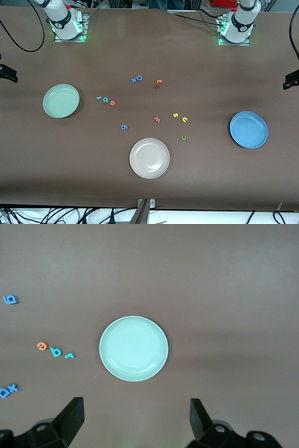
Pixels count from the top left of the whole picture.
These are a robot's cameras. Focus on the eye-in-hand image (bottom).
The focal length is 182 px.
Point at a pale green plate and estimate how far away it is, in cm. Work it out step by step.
Position in the image: (134, 348)
Endpoints: (99, 349), (168, 349)
Size in the image = 168 − 99 = 69 px
Physical size ≈ 19.9 cm
Distance from the camera = focal length × physical size ÷ size in the image = 182 × 19.9 ÷ 69 = 52.5 cm
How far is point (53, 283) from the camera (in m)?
0.499
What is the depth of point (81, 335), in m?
0.534
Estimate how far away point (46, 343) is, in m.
0.537
